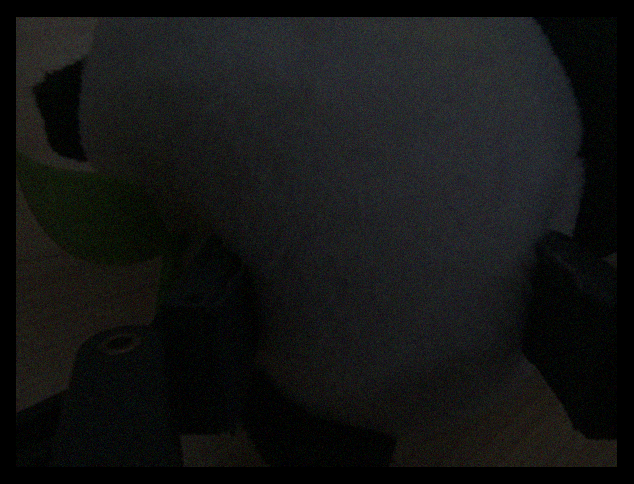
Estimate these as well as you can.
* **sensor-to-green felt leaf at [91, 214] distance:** 98 millimeters.
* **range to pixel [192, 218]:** 95 millimeters.
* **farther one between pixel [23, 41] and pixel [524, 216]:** Pixel [23, 41].
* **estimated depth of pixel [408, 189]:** 91 millimeters.
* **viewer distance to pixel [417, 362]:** 86 millimeters.
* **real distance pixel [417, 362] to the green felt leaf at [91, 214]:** 73 millimeters.
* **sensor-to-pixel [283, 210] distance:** 94 millimeters.
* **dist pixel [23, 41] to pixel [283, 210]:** 212 millimeters.
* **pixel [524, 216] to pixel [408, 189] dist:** 23 millimeters.
